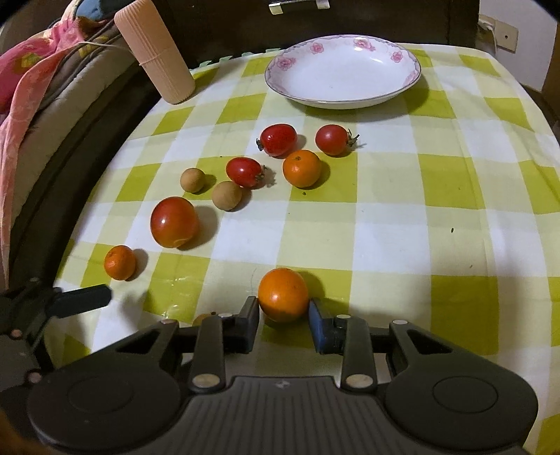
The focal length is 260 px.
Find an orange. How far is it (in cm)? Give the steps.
Location: (284, 294)
Endpoints: (274, 268), (292, 321)
Apparent span = sqrt((292 - 274)^2 + (321 - 268)^2) = 56 px
Real span ≈ 3.1 cm
Depth = focal length * real span / apparent span = 260 * 3.1 / 56 = 14.4 cm
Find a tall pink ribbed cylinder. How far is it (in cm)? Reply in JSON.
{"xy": [155, 50], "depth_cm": 25.2}
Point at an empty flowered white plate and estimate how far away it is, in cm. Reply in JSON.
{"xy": [343, 72], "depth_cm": 27.2}
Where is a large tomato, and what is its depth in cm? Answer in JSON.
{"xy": [174, 221], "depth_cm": 19.2}
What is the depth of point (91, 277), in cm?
23.2
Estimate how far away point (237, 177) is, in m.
0.219
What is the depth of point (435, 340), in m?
0.072
